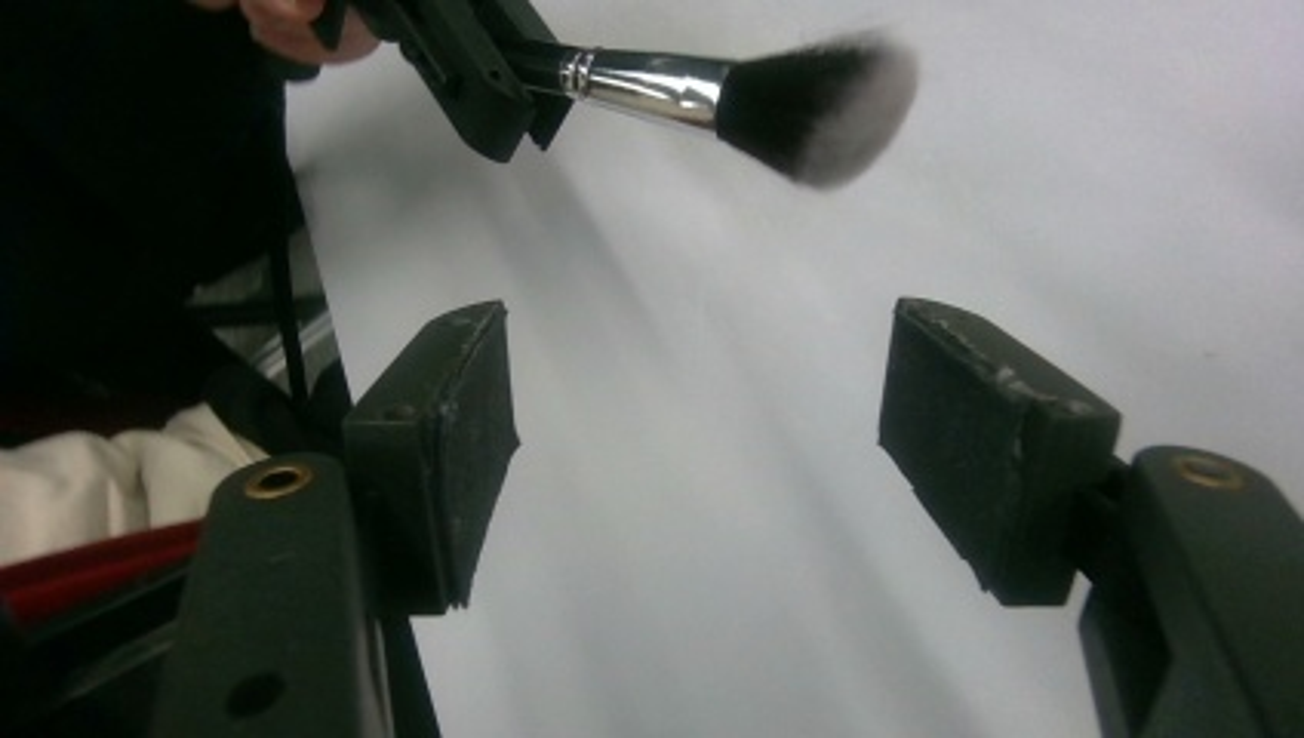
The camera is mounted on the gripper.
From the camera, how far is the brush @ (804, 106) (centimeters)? 11.4 centimeters
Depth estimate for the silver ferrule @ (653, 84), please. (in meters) 0.140 meters
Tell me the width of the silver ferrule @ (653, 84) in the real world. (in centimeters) 1.2 centimeters
